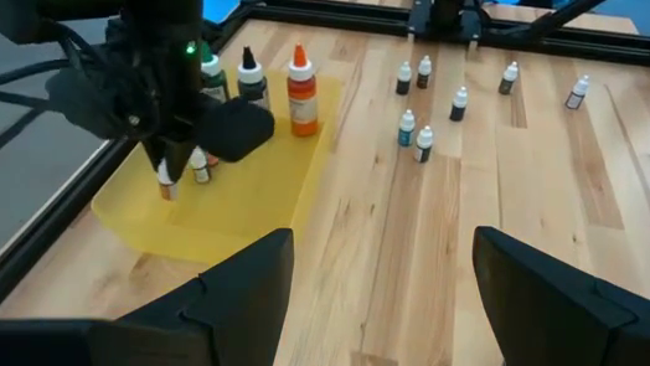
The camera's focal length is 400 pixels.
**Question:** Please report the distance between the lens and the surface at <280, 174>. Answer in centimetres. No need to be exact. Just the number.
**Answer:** 48

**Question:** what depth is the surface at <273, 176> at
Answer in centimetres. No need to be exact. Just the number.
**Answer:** 48

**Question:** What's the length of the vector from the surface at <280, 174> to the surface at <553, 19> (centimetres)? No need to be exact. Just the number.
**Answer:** 53

